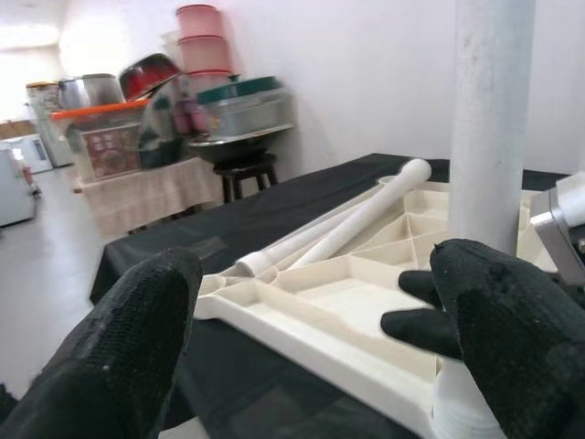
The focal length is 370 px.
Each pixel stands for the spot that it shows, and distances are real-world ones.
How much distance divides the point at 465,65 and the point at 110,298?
210mm

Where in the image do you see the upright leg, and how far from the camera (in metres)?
(489, 120), 0.205 metres

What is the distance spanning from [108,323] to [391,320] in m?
0.20

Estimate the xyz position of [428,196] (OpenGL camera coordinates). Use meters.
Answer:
(0.225, 0.036, -0.638)

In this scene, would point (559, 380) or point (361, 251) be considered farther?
point (361, 251)

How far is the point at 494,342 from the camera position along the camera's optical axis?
0.242 ft

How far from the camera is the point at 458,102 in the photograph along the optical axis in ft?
0.71

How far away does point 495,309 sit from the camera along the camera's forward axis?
2.91 inches

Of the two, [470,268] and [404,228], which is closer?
[470,268]

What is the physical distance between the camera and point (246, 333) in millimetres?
447

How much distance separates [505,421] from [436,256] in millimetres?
39

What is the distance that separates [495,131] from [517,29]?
50mm

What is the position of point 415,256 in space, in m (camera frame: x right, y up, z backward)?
(0.163, -0.053, -0.512)

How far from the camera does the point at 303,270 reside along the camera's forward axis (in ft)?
1.62

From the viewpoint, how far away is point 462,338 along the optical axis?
81 mm

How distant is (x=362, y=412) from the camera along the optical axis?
1.053 ft

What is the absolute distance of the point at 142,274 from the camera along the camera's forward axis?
7.9 cm
